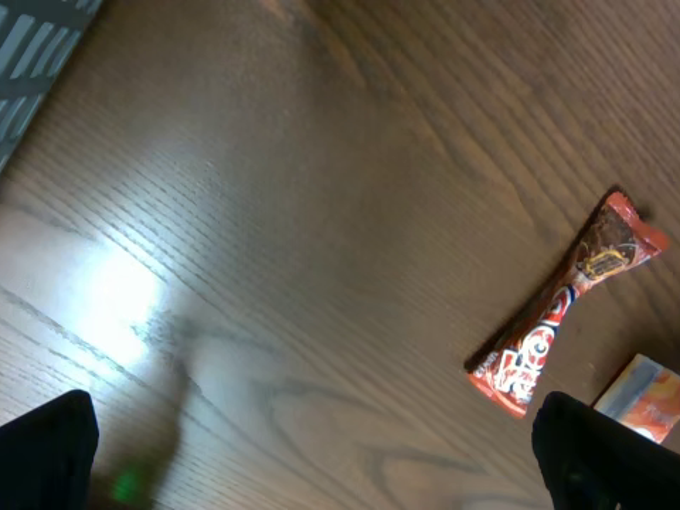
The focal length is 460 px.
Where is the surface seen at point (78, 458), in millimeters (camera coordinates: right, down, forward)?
(-52, 40, 87)

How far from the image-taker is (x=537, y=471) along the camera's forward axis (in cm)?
42.2

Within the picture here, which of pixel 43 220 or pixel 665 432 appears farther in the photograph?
pixel 665 432

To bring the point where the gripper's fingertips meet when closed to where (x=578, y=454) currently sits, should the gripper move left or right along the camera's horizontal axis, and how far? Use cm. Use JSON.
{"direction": "right", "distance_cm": 4.8}

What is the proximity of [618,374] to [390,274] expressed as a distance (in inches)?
9.06

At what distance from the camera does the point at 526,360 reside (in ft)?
1.12

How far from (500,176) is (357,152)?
10.5cm

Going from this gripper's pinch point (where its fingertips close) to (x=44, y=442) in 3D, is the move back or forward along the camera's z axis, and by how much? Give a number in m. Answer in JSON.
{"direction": "back", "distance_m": 0.019}

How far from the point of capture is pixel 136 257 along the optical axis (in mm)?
298

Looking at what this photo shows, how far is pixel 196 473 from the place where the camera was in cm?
35.8

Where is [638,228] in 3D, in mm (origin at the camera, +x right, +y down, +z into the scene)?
(216, -19, 345)

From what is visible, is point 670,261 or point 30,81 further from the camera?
point 670,261

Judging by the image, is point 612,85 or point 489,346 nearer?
point 612,85

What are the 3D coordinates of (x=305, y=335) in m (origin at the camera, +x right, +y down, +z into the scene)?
(-0.026, 0.059, 0.338)

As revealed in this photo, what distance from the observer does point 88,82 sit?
26.2 centimetres

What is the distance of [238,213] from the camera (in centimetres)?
30.2

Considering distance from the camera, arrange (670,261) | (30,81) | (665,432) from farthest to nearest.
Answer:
(665,432), (670,261), (30,81)

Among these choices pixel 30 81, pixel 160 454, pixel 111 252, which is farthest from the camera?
pixel 160 454

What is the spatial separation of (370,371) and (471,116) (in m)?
0.20

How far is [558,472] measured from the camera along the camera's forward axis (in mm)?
88

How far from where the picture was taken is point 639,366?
40.3cm

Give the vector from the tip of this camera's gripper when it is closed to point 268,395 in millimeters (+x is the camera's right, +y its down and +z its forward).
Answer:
(-48, 74, 253)

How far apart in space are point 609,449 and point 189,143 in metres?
0.27

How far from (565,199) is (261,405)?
10.79 inches

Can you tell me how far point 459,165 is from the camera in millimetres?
321

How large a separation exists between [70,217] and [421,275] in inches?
9.50

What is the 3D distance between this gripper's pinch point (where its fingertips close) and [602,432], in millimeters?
53
